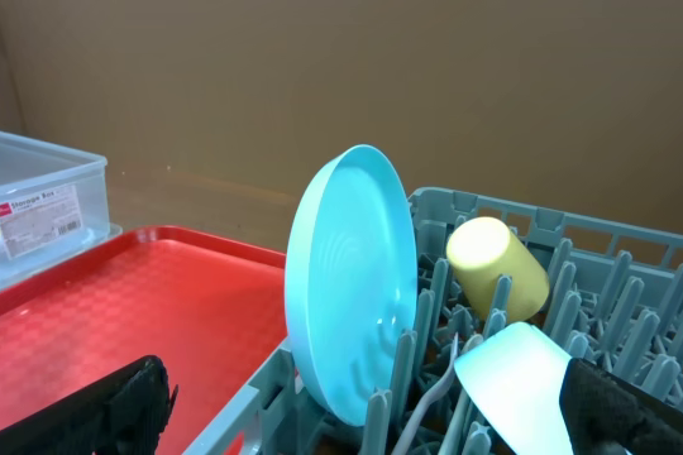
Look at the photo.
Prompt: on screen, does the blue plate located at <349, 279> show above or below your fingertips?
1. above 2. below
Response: 1. above

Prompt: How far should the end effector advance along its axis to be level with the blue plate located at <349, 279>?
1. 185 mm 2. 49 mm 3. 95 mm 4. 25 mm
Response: 1. 185 mm

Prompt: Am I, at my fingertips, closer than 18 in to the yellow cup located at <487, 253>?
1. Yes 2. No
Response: 1. Yes

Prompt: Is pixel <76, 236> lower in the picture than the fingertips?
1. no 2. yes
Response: 1. no

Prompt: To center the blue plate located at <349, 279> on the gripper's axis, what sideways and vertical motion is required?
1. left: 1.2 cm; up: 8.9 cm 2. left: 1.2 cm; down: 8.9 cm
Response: 2. left: 1.2 cm; down: 8.9 cm

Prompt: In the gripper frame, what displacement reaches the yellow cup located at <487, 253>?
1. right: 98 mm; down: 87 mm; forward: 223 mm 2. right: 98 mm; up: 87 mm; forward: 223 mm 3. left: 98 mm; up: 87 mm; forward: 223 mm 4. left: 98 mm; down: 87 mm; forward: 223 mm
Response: 1. right: 98 mm; down: 87 mm; forward: 223 mm

